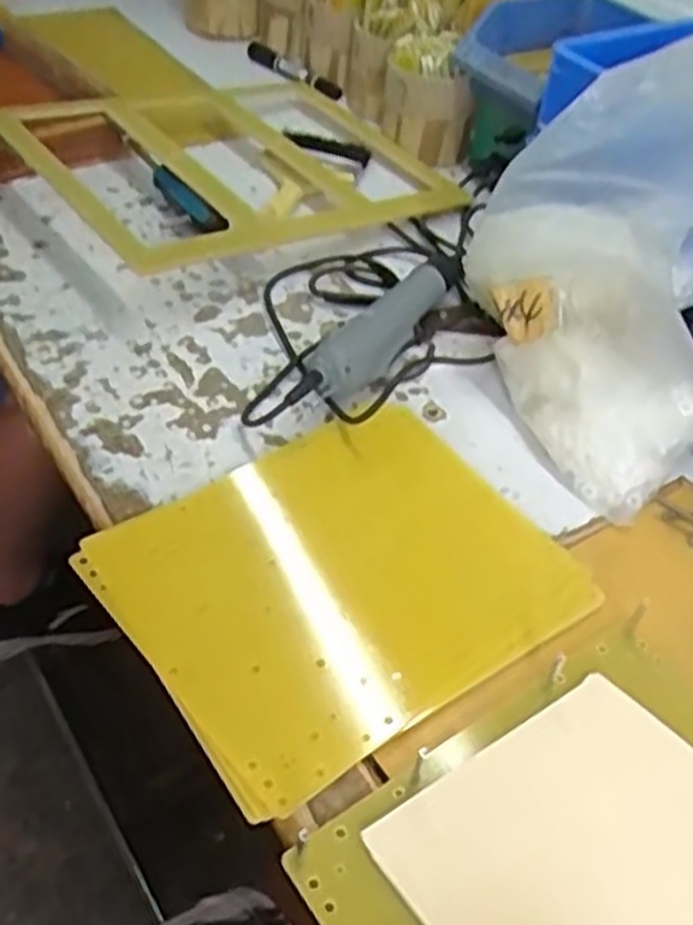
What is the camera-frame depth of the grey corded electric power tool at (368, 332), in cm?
66.6
